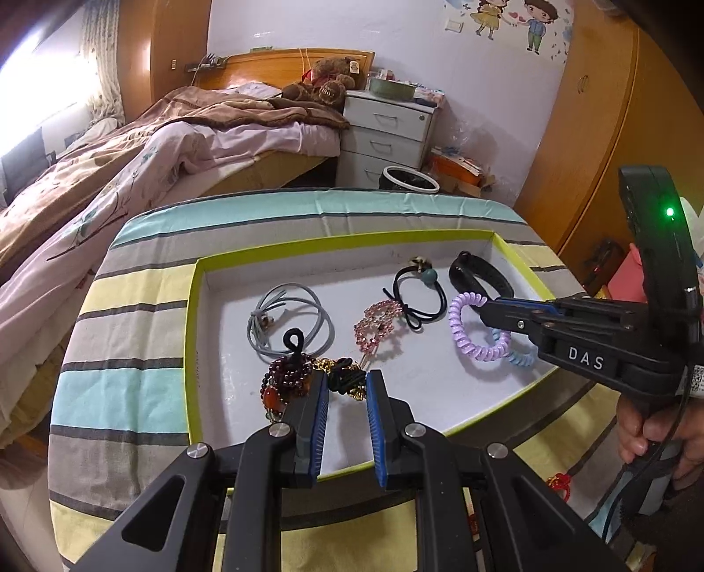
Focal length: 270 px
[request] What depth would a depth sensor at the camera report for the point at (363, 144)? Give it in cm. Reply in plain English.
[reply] 107.5 centimeters, roughly.
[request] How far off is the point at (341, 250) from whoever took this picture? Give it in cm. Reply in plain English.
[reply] 20.7 centimeters or so.
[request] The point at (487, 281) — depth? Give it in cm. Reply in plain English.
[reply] The depth is 23.7 centimeters.
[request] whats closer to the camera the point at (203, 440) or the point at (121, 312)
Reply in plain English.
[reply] Pretty sure it's the point at (203, 440).
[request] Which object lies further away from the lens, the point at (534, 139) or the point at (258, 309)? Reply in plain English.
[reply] The point at (534, 139), it's more distant.
